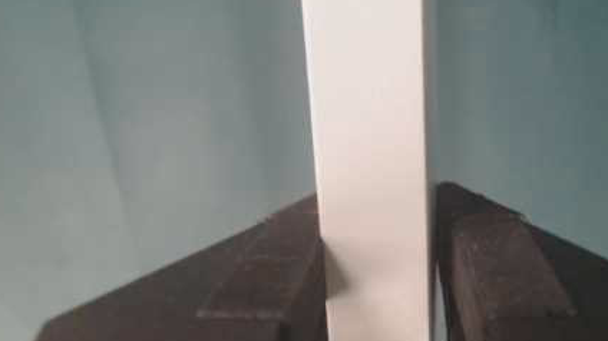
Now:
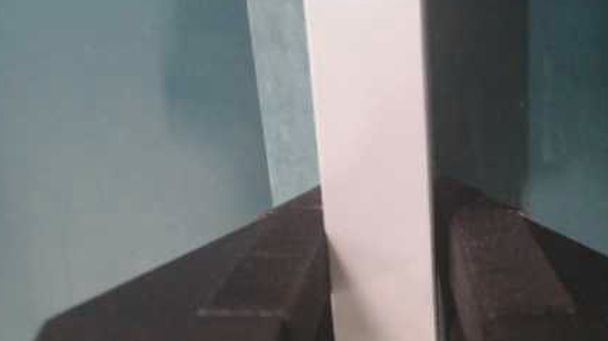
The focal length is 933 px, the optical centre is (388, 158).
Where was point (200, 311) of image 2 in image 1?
on the gripper
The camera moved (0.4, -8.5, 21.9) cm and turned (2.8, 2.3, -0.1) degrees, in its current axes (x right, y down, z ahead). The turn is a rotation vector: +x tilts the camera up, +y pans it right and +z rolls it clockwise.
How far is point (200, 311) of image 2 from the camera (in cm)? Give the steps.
Match in image 1: it moves with the camera, so can't triangulate
Depth by eye ≈ 9.1 cm
